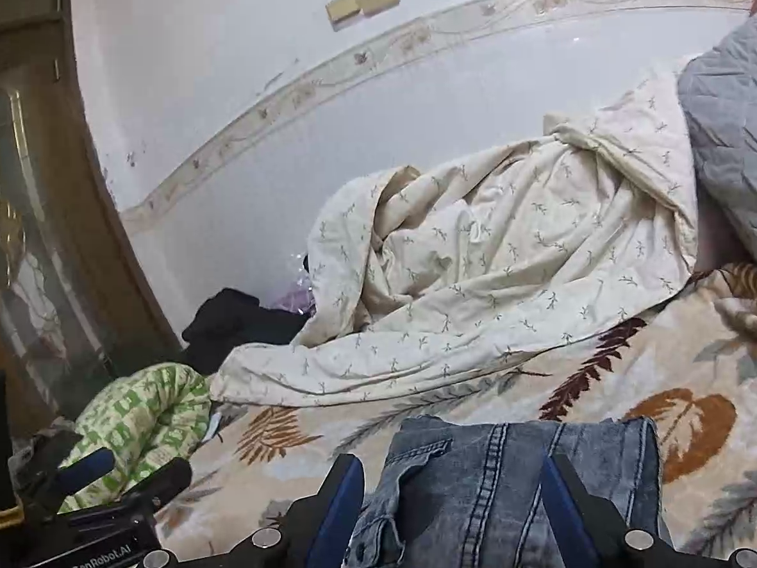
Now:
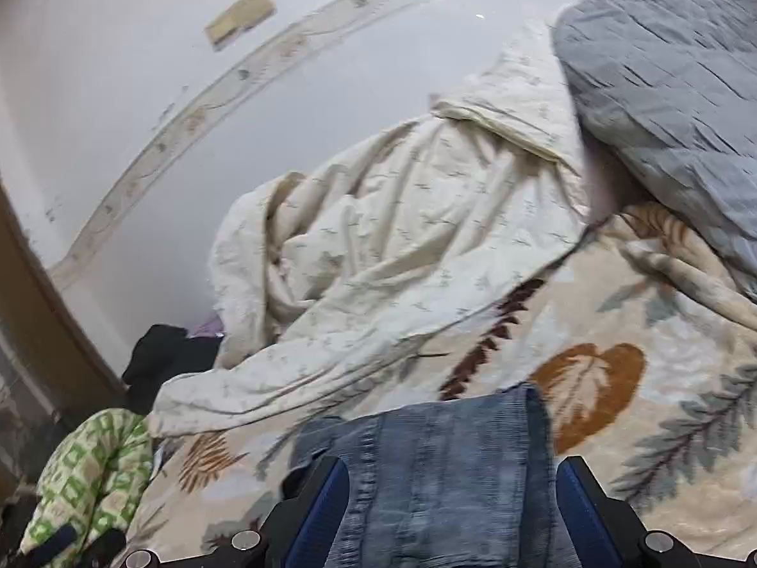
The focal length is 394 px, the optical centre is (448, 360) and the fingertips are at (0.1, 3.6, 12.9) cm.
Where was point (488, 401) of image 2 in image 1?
[610, 429]
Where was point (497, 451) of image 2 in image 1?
[615, 476]
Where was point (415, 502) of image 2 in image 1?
[533, 514]
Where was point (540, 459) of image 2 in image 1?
[650, 491]
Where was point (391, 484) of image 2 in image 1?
[510, 494]
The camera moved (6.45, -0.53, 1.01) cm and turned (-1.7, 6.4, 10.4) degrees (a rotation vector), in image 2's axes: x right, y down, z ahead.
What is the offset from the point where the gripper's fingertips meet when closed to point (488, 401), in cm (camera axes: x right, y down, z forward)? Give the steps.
In image 1: (610, 429)
Lens distortion: too large to triangulate
Depth ≈ 26.4 cm
Right of the camera = (x - centre x) * depth / focal length = (488 - 448) * 26.4 / 394 = 2.7 cm
Down from the camera = (y - centre y) * depth / focal length = (401 - 360) * 26.4 / 394 = 2.7 cm
Offset = (right, down, depth) - fingertips = (2.7, 2.7, 26.4) - (0.1, 3.6, 12.9) = (2.6, -0.9, 13.5) cm
Between the fingers? no
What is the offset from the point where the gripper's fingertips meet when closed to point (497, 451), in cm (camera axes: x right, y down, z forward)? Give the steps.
In image 1: (615, 476)
Lens distortion: too large to triangulate
Depth ≈ 24.1 cm
Right of the camera = (x - centre x) * depth / focal length = (497 - 448) * 24.1 / 394 = 3.0 cm
Down from the camera = (y - centre y) * depth / focal length = (451 - 360) * 24.1 / 394 = 5.6 cm
Offset = (right, down, depth) - fingertips = (3.0, 5.6, 24.1) - (0.1, 3.6, 12.9) = (2.9, 2.0, 11.2) cm
Between the fingers? no
